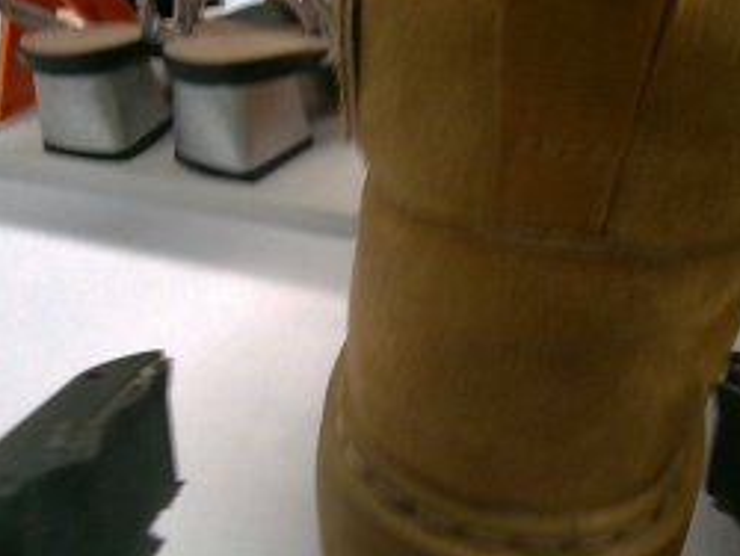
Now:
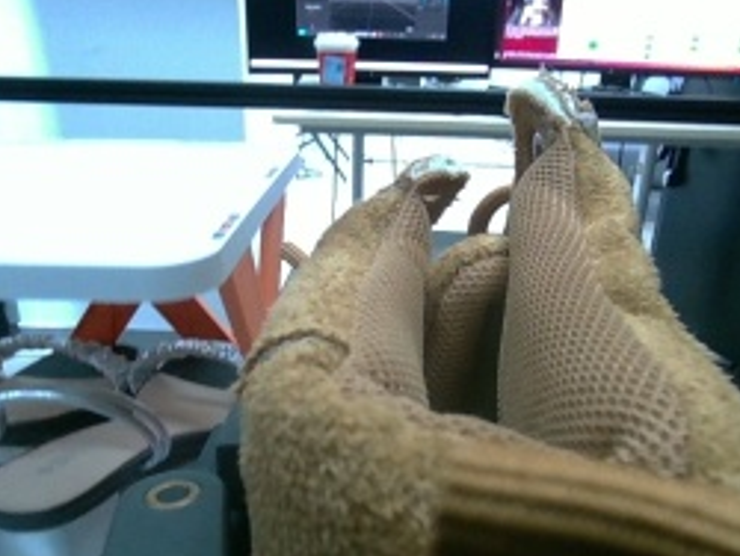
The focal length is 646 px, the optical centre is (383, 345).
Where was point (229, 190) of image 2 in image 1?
out of view
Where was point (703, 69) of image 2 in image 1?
out of view
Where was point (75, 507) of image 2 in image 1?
[253, 70]
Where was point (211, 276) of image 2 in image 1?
out of view
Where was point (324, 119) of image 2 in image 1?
out of view
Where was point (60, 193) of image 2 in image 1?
out of view
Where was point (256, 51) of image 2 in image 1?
out of view
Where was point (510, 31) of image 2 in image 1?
out of view
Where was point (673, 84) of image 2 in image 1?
out of view
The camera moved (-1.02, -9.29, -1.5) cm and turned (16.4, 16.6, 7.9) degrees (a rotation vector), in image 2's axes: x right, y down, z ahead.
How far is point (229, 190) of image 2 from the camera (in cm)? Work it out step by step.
Match in image 1: out of view, so can't triangulate
Depth by eye ≈ 30.2 cm
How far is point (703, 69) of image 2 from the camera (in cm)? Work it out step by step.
Match in image 1: out of view, so can't triangulate
Depth by eye ≈ 141.8 cm
